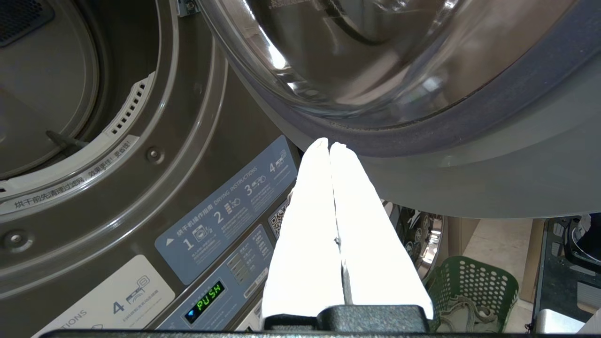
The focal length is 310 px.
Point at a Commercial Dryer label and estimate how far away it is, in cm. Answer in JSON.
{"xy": [199, 237], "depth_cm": 45.7}
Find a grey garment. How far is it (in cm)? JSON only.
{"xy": [466, 317], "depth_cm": 130.8}
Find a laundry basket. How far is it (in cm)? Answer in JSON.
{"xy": [464, 277], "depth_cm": 130.5}
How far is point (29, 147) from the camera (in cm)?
78.3
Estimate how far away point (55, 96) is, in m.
0.817
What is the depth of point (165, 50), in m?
0.413
